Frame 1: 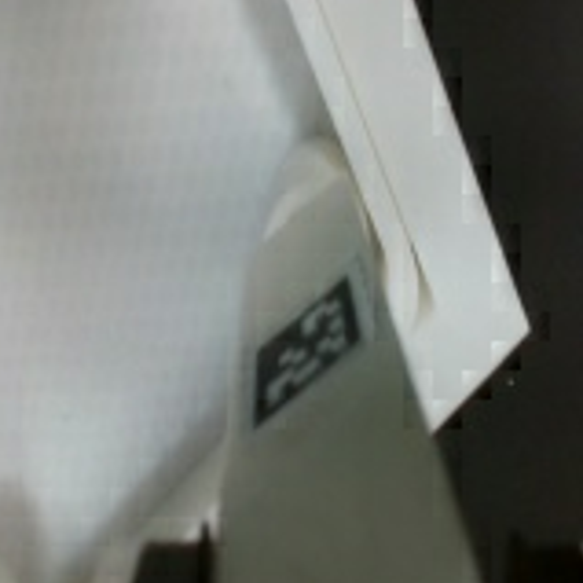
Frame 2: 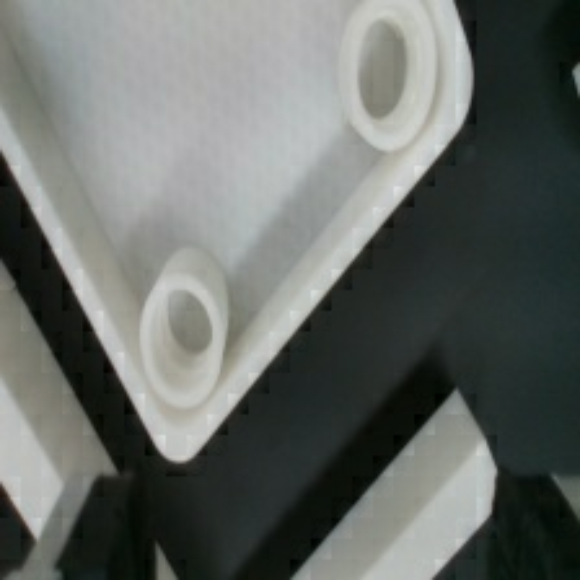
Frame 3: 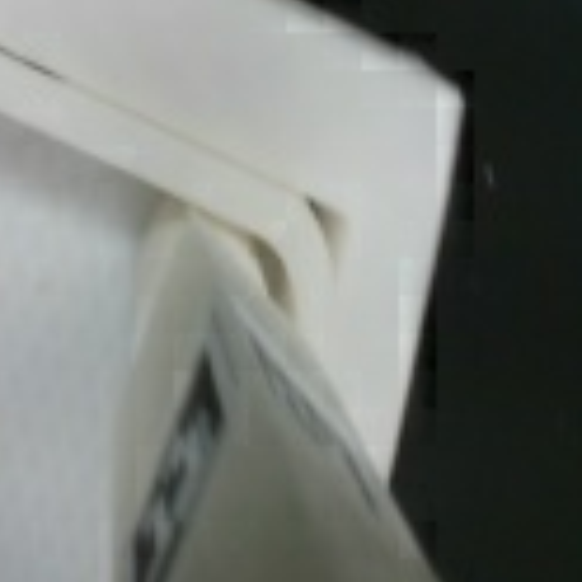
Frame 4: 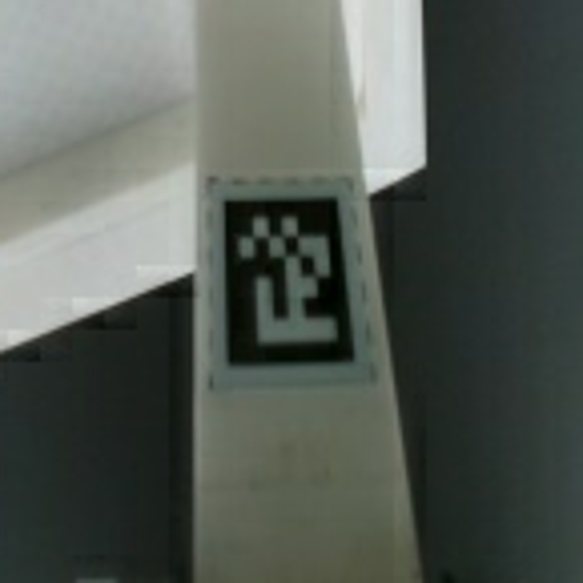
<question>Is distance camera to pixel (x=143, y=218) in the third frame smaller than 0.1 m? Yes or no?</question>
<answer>no</answer>
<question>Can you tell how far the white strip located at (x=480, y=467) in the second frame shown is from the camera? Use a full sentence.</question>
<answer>The z-distance from the camera to the white strip located at (x=480, y=467) in the second frame shown is 0.181 m.</answer>
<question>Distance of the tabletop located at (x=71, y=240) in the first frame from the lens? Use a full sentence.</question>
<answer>The range from the camera to the tabletop located at (x=71, y=240) in the first frame is 0.204 m.</answer>
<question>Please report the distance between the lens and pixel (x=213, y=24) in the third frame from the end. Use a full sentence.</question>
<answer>From the lens, pixel (x=213, y=24) in the third frame from the end is about 0.172 m away.</answer>
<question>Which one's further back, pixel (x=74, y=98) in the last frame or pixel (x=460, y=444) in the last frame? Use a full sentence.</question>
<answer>Comparing pixel (x=74, y=98) in the last frame with pixel (x=460, y=444) in the last frame, the object at greater depth is pixel (x=460, y=444) in the last frame.</answer>
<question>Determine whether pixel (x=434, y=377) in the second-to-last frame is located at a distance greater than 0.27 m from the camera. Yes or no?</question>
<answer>no</answer>
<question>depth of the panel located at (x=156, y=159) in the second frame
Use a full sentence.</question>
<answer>The depth of the panel located at (x=156, y=159) in the second frame is 0.180 m.</answer>
